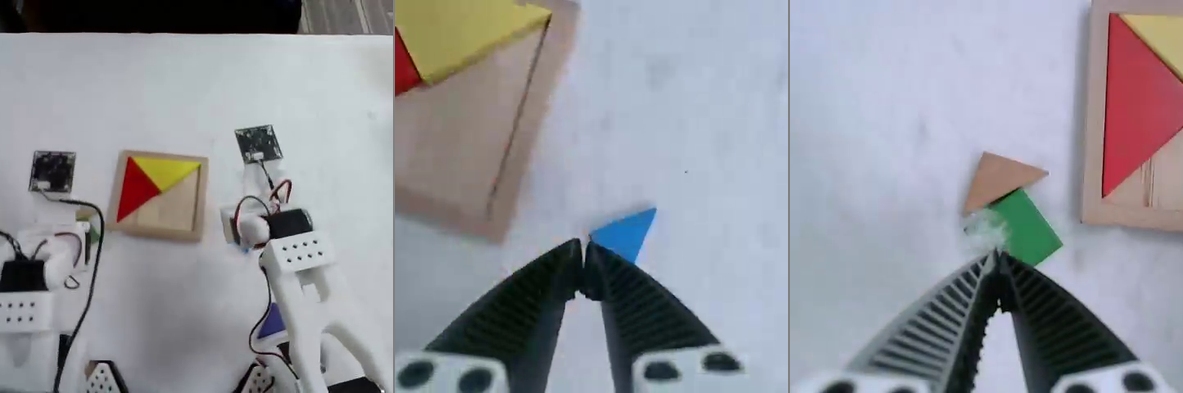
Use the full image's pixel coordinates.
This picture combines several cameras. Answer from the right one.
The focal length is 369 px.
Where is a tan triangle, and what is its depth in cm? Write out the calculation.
Position in the image: (1000, 177)
Edge pixels: (985, 151), (1006, 194)
Apparent size = √((1006 − 985)² + (194 − 151)²) = 48 px
Physical size ≈ 2.3 cm
Depth = focal length × physical size ÷ apparent size = 369 × 2.3 ÷ 48 = 17.7 cm
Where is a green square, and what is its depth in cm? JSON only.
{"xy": [1024, 227], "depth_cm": 17.4}
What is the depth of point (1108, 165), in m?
0.176
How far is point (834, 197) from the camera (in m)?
0.191
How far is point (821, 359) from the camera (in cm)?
18.0
